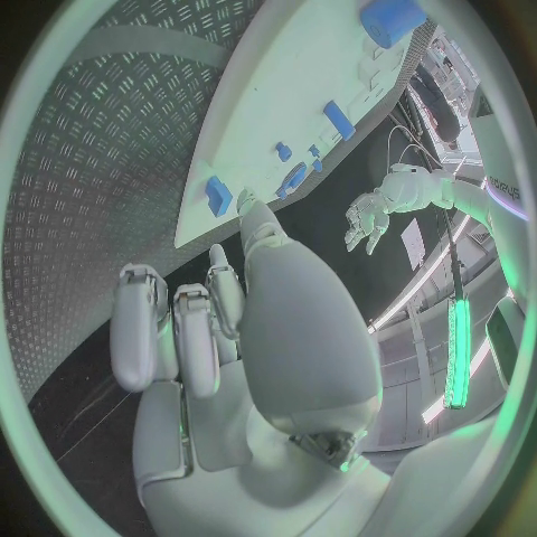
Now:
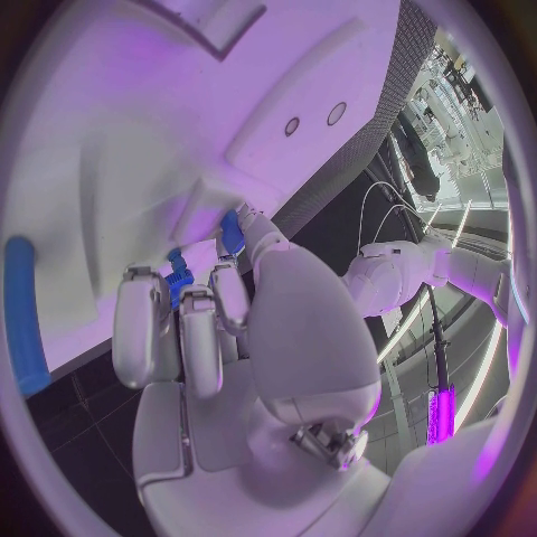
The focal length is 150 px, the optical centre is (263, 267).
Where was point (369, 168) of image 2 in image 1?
[392, 114]
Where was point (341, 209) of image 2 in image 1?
[369, 149]
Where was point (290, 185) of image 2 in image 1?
[353, 121]
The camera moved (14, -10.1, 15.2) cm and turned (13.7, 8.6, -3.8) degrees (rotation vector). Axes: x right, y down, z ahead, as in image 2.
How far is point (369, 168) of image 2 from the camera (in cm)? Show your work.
Same point in image 1: (392, 114)
Lens distortion: too large to triangulate
Estimated depth ≈ 50.7 cm
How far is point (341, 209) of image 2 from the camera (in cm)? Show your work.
Same point in image 1: (369, 149)
Lens distortion: too large to triangulate
Estimated depth ≈ 77.5 cm
